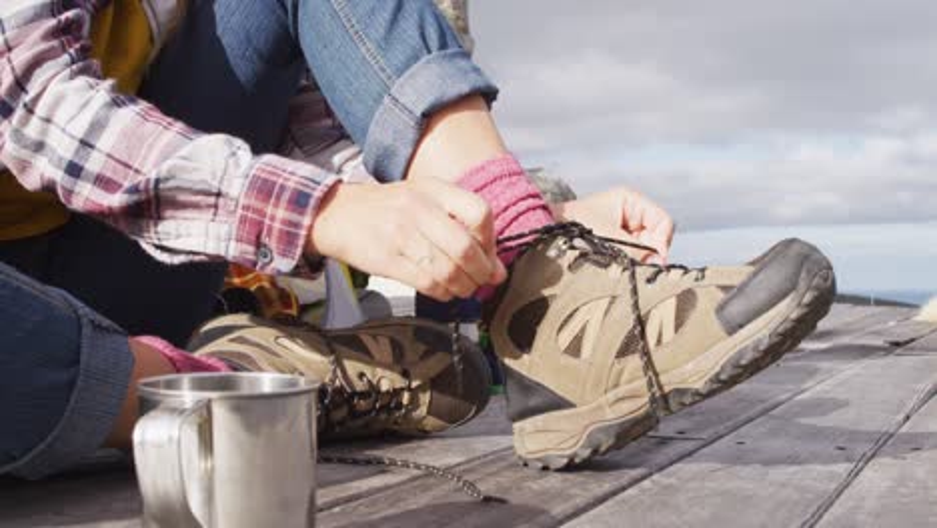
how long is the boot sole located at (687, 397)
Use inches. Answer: 10.2 in
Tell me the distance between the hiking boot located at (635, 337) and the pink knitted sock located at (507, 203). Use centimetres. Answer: 14.6 cm
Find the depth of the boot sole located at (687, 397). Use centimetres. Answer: 131.4 cm
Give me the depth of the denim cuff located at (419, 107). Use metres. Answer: 1.323 m
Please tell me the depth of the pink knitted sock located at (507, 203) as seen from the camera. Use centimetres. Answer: 135.4 cm
